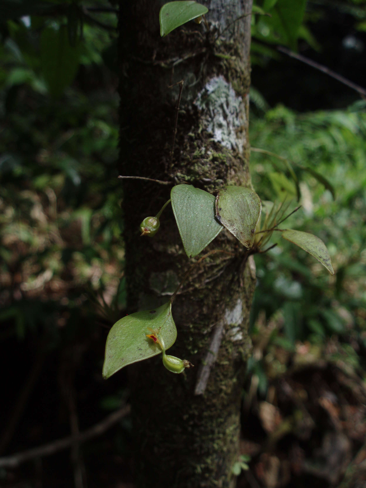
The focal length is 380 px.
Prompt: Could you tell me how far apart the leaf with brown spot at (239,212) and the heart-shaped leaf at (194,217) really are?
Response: In the real scene, the leaf with brown spot at (239,212) and the heart-shaped leaf at (194,217) are separated by 2.5 centimeters, point to point.

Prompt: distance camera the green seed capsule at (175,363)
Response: From the viewpoint of this photo, the green seed capsule at (175,363) is 20.6 centimeters away.

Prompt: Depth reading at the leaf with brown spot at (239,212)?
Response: The distance from the camera to the leaf with brown spot at (239,212) comes out to 20.6 centimeters.

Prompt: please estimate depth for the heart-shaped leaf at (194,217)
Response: In camera coordinates, the heart-shaped leaf at (194,217) has a depth of 19.9 centimeters.

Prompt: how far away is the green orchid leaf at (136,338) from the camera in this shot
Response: In camera coordinates, the green orchid leaf at (136,338) has a depth of 20.2 centimeters.

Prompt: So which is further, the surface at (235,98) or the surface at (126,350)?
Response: Comparing the surface at (235,98) with the surface at (126,350), the object at greater depth is the surface at (235,98).

